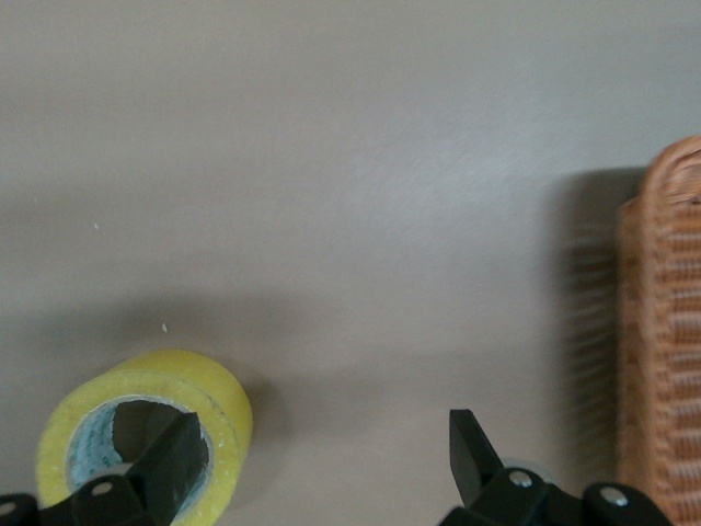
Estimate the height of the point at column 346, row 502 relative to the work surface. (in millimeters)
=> It's 0 mm up.
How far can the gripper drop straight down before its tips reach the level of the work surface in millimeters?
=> I'd estimate 118 mm.
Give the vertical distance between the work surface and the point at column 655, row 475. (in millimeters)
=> It's 57 mm up.
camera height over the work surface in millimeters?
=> The camera is at 279 mm.
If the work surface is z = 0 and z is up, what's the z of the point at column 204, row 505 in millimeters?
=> It's 54 mm up.
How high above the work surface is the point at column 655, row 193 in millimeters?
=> Its height is 53 mm.
